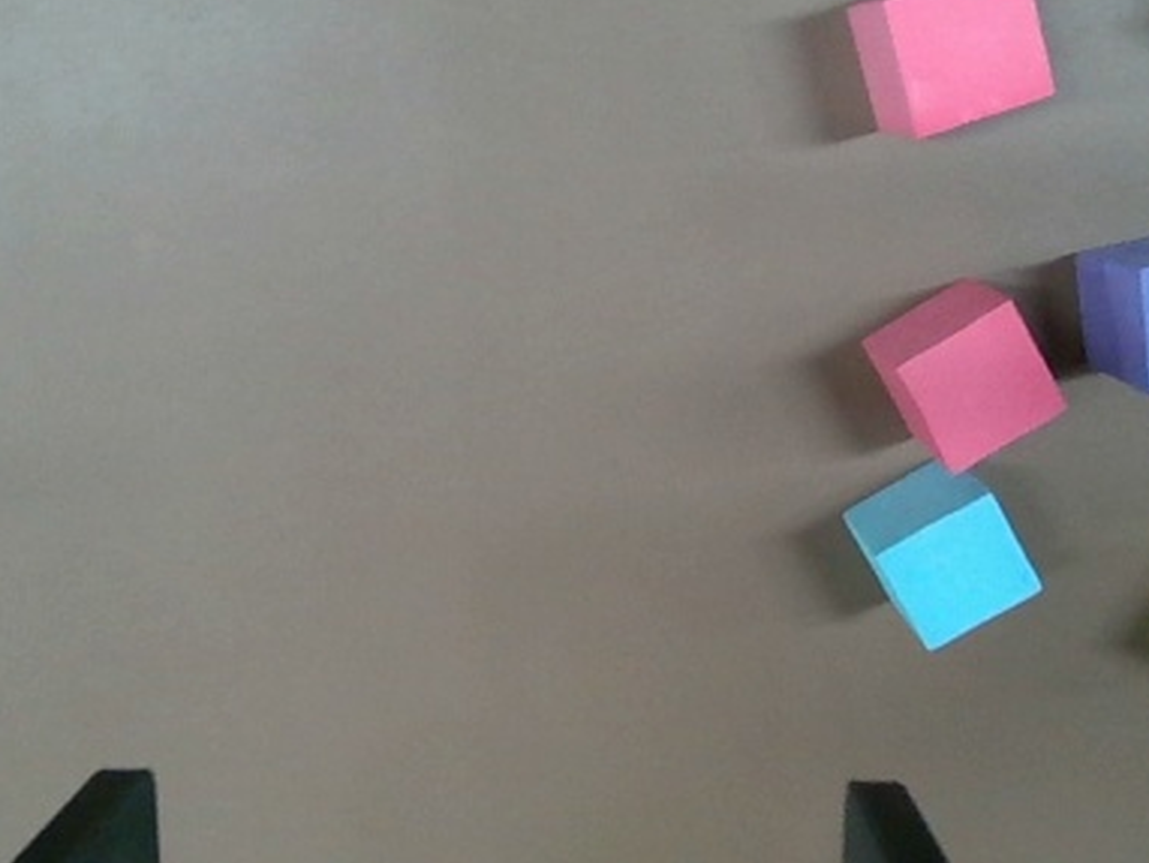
How much is the width of the light-blue block @ (939, 542)?
Answer:
64 mm
Where along the depth axis is the light-blue block @ (939, 542), counting from the camera?
Answer:
540 mm
